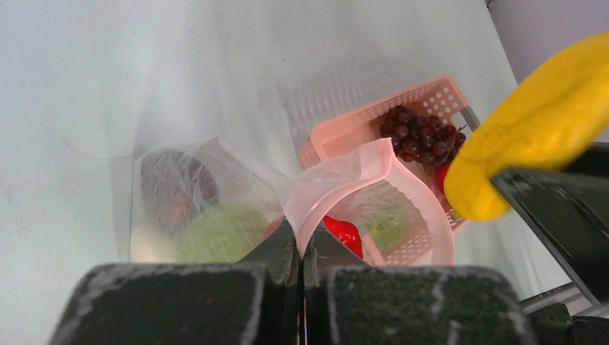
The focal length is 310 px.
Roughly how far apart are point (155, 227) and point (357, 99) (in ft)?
1.196

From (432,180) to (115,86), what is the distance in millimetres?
489

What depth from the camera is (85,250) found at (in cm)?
32.8

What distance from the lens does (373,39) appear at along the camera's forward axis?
58.5 cm

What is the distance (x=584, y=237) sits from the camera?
0.158 metres

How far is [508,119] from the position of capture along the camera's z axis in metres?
0.174

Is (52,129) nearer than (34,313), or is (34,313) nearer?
(34,313)

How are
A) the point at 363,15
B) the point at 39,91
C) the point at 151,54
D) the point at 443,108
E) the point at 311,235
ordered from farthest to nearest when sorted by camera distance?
1. the point at 363,15
2. the point at 443,108
3. the point at 151,54
4. the point at 39,91
5. the point at 311,235

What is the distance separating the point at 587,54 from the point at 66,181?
454 mm

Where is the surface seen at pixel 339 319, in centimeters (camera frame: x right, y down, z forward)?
(0.3, 1.5, 3.2)

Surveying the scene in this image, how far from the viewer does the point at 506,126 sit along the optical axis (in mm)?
174

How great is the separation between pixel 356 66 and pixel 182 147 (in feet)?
1.091

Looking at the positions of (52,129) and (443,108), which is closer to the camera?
(52,129)

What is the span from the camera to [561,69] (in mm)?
162

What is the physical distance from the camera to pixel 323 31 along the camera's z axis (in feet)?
1.788

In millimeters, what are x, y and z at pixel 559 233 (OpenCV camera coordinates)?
(135, 33, 163)

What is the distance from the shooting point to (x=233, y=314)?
0.031 metres
